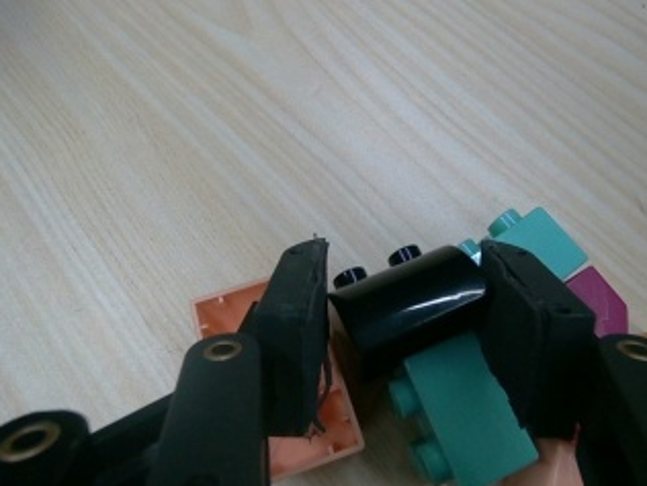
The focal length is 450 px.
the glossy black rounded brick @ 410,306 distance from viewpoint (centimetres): 8.2
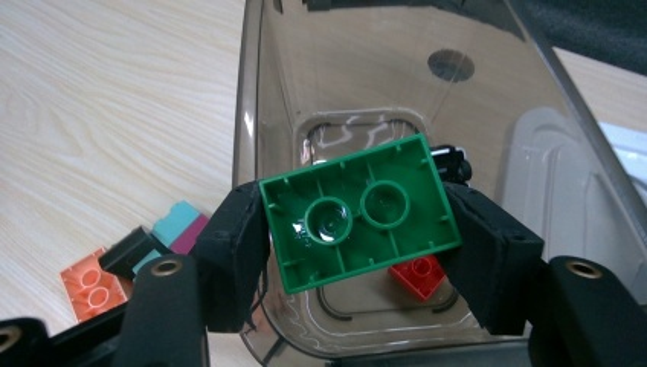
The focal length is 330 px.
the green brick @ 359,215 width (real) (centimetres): 2.9
